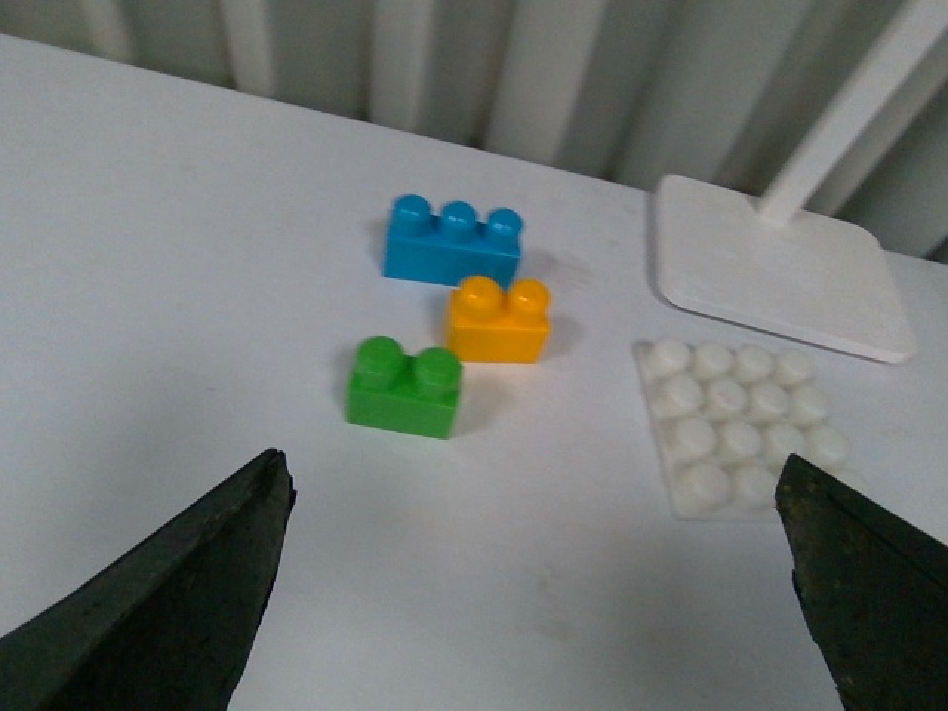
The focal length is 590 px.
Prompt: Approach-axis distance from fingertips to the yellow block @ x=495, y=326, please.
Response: About 25.7 cm.

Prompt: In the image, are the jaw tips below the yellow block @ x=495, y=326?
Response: Yes.

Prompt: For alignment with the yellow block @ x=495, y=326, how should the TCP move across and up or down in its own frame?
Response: 0.4 cm to the right, 10.0 cm down.

